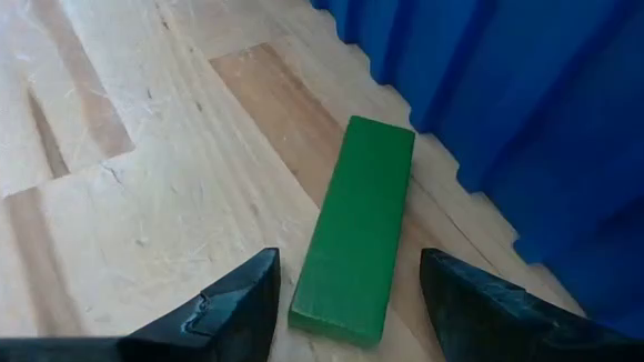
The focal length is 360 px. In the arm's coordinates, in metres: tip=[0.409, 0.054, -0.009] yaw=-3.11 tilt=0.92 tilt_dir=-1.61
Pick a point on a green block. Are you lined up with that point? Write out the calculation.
Green block: pixel (353, 227)
Where the gripper would land if lowered straight down: (353, 262)
Gap right in the picture ≈ -0.001 m
Gap up in the picture ≈ 0.008 m
Picture right, in the arm's axes = (cos(yaw), sin(yaw)) = (cos(-3.11), sin(-3.11)) = (-1.000, -0.032)
Picture up, in the arm's axes = (-sin(yaw), cos(yaw)) = (0.032, -1.000)
Move = gap right × picture right + gap up × picture up = -0.001 × (-1.000, -0.032) + 0.008 × (0.032, -1.000) = (0.001, -0.008) m
Goal = tip + move = (0.409, 0.054) + (0.001, -0.008) = (0.410, 0.046) m
Distance to move = √(0.001² + (-0.008)²) = 0.008 m
Lined up (within 0.02 m)? 0.008 < 0.02, so yes
